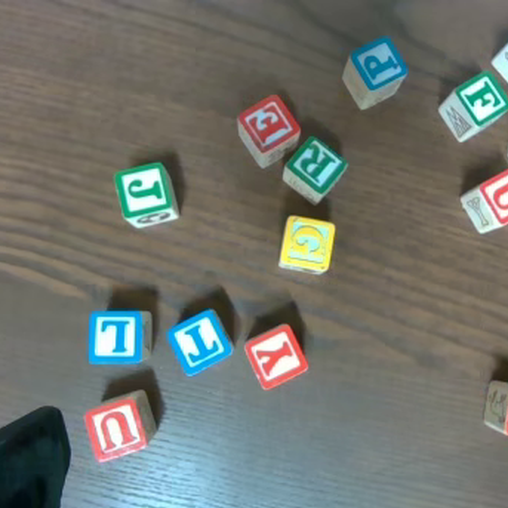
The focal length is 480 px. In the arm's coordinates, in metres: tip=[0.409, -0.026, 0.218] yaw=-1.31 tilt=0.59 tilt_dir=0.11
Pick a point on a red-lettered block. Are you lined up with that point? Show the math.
Red-lettered block: at (276, 354)
Where the gripper would land: (258, 363)
Gap right in the picture ≈ 0.011 m
Gap up in the picture ≈ 0.005 m
Picture right, in the arm's axes = (cos(yaw), sin(yaw)) = (cos(-1.31), sin(-1.31)) = (0.258, -0.966)
Picture up, in the arm's axes = (-sin(yaw), cos(yaw)) = (0.966, 0.258)
Move = gap right * picture right + gap up * picture up = 0.011 * (0.258, -0.966) + 0.005 * (0.966, 0.258) = (0.008, -0.009) m
Goal = tip + move = (0.409, -0.026) + (0.008, -0.009) = (0.417, -0.035) m
Distance to move = sqrt(0.008^2 + (-0.009)^2) = 0.012 m
Lined up (within 0.02 m)? 0.012 < 0.02, so yes
